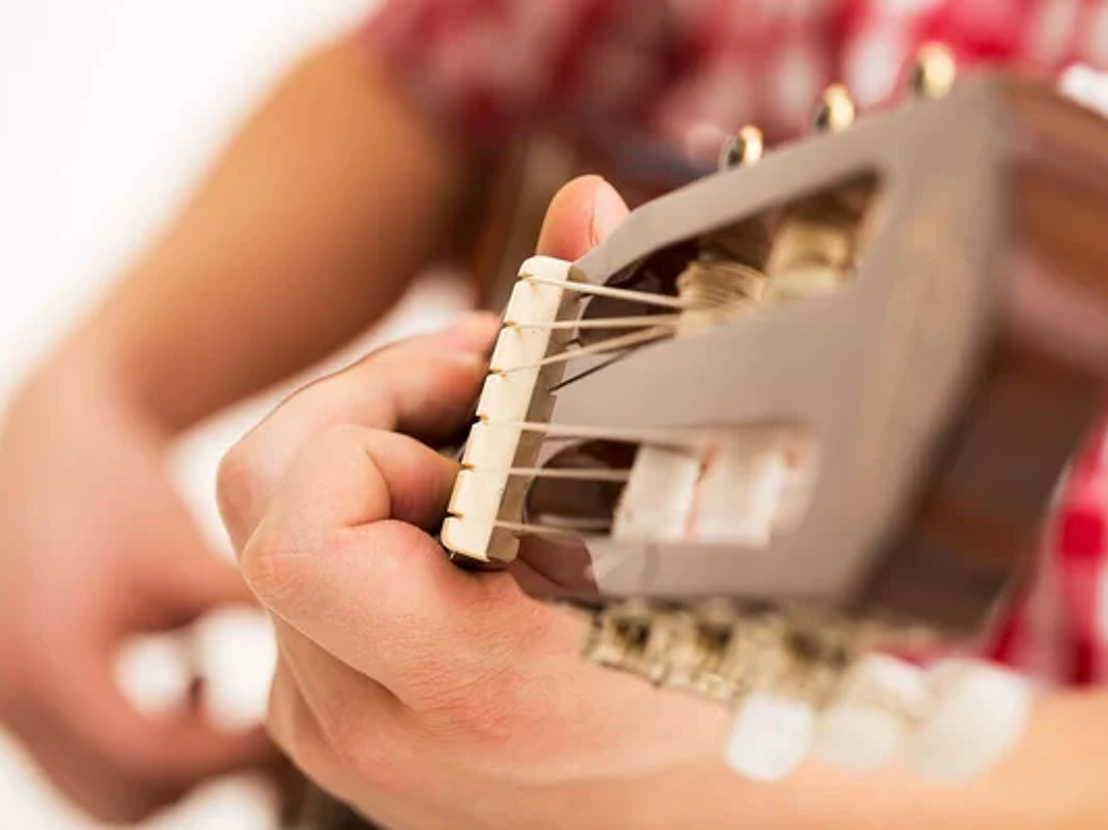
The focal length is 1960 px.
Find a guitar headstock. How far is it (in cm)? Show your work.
Location: (815, 412)
Endpoints: (603, 662), (1077, 107)
Size in pixels = √((1077 - 603)² + (662 - 107)²) = 730 px
True size ≈ 12.4 cm
Distance = focal length × true size / size in pixels = 1960 × 12.4 / 730 = 33.3 cm
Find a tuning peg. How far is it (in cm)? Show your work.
Location: (967, 720)
Endpoints: (919, 772), (1011, 672)
Size in pixels = √((1011 - 919)² + (772 - 672)²) = 136 px
True size ≈ 2.3 cm
Distance = focal length × true size / size in pixels = 1960 × 2.3 / 136 = 33.1 cm
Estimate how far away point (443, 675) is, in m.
0.385
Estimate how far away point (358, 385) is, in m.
0.411
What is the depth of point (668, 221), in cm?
37.1
